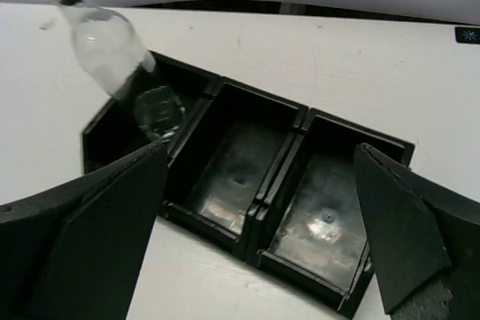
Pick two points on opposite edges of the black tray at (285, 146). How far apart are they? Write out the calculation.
Physical size ≈ 17.8 cm
Opposite edges: (232, 253), (286, 100)
Size in the image = √((286 − 232)² + (253 − 100)²) = 162 px
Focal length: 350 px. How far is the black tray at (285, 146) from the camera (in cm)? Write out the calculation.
Depth = focal length × physical size / size in the image = 350 × 17.8 / 162 = 38.5 cm
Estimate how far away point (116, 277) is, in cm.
10.3
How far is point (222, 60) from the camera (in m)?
0.552
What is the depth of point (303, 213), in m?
0.415
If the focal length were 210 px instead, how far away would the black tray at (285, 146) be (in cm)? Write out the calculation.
Depth = focal length × physical size / size in the image = 210 × 17.8 / 162 = 23.1 cm
